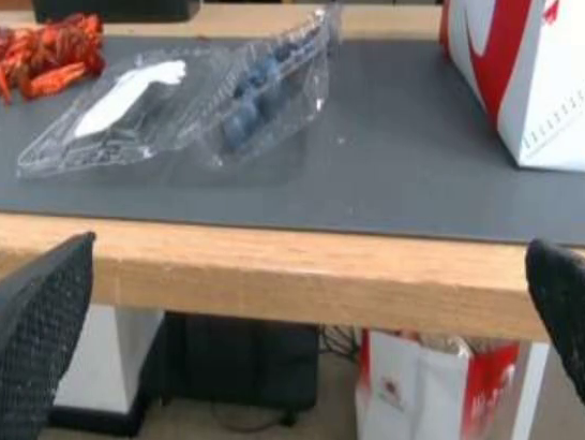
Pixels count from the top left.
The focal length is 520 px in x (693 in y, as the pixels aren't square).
distance point 481,303 and point 36,216
A: 0.235 meters B: 0.111 meters
A
distance point 468,4 and point 111,14
A: 0.109 meters B: 0.307 meters C: 0.183 meters D: 0.514 meters
D
distance point 340,366 and point 207,372
A: 0.359 meters B: 0.683 meters C: 1.302 meters D: 0.188 meters
A
Camera-to-point 468,4 range?
A: 0.726 meters B: 0.419 meters
B
